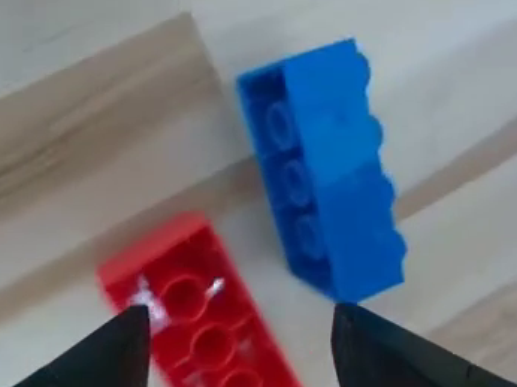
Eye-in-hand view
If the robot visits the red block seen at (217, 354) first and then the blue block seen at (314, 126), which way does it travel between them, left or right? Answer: Right
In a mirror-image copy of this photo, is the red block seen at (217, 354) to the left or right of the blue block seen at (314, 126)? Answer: Right
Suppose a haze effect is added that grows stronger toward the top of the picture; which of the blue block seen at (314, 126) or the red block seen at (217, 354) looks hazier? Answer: The blue block
